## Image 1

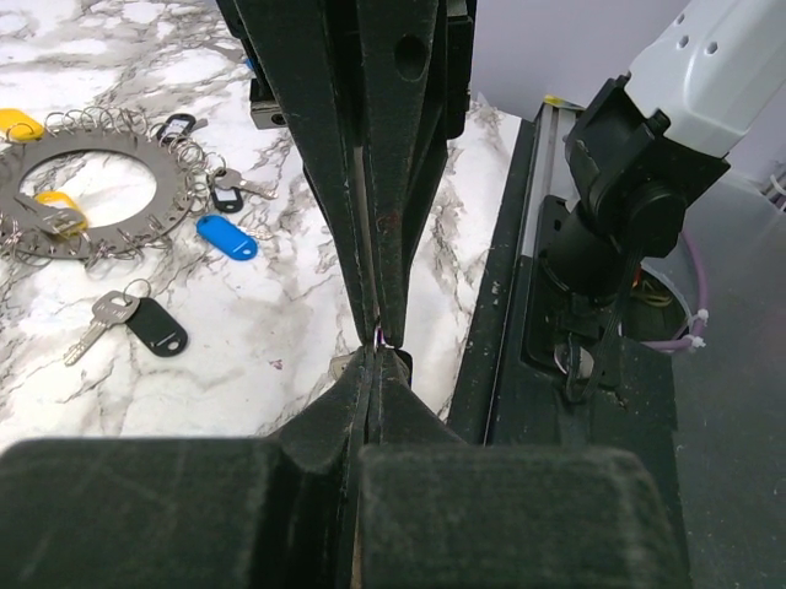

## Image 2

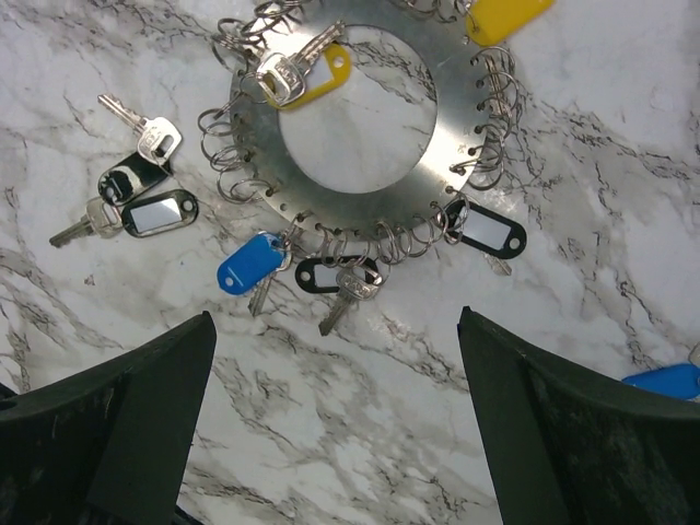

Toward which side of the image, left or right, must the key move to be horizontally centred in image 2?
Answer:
Right.
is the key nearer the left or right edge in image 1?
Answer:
Left.
